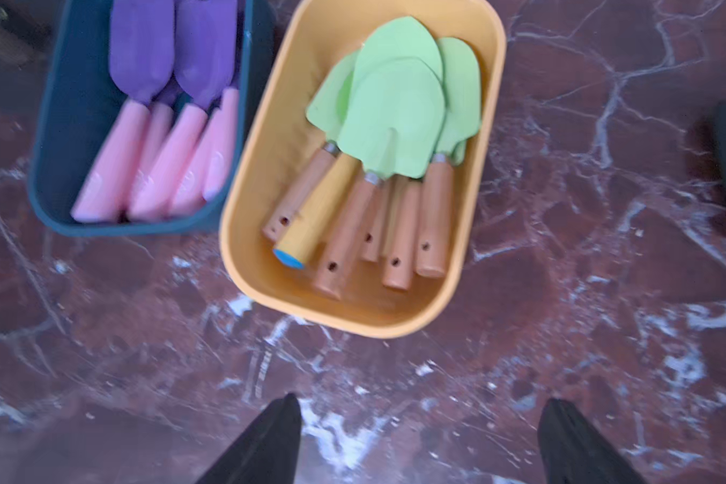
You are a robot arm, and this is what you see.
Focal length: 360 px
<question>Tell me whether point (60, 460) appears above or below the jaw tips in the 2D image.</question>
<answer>below</answer>
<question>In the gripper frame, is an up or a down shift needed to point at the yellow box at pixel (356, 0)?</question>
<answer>up</answer>
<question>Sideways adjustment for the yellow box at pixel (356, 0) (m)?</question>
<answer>left 0.054 m</answer>
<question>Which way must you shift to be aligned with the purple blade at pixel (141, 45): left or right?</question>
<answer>left</answer>
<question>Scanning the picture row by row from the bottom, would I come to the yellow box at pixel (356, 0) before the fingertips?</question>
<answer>no</answer>
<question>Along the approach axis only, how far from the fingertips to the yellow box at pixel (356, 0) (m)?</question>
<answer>about 0.280 m</answer>
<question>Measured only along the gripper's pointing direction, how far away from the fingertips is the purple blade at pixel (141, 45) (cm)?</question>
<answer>about 29.7 cm</answer>
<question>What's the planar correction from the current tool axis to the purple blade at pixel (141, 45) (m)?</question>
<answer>left 0.259 m; up 0.063 m</answer>
